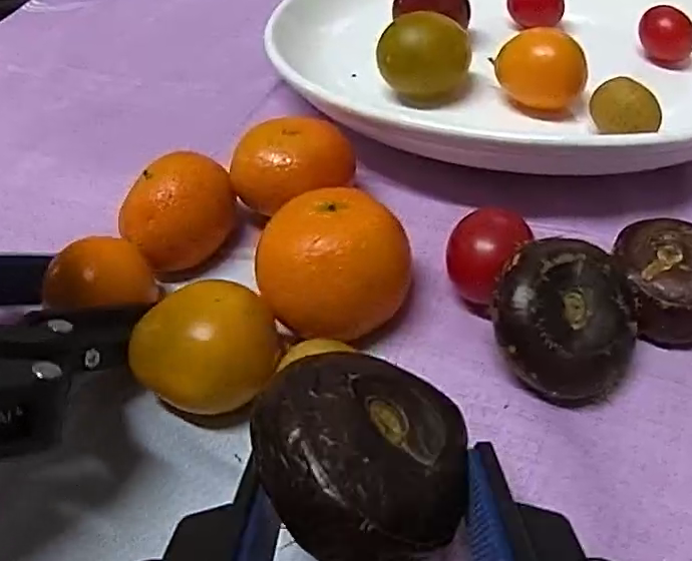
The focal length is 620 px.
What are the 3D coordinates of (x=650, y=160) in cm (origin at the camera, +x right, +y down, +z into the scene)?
(10.1, -4.1, 18.5)

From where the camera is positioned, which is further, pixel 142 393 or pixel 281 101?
pixel 281 101

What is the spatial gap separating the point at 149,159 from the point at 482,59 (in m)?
0.17

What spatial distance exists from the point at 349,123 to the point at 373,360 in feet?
0.42

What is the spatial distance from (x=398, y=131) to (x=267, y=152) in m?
0.04

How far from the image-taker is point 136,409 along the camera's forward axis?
6.96 inches

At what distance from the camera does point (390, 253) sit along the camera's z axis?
166mm

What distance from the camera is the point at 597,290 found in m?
0.15

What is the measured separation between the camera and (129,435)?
0.17m

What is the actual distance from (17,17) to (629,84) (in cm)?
52.3

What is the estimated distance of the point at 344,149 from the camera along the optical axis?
0.21 m

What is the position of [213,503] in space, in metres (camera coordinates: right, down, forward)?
(-0.035, 0.058, 0.152)

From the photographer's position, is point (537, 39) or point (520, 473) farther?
point (537, 39)

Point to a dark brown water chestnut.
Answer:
[361,461]

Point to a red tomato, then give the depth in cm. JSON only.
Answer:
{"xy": [488, 255], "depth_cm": 17.1}

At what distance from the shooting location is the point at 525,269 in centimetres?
15.3

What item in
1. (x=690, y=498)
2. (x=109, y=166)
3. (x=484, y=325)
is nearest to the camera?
(x=690, y=498)

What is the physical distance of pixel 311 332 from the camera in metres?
0.17

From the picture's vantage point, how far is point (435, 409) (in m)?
0.11
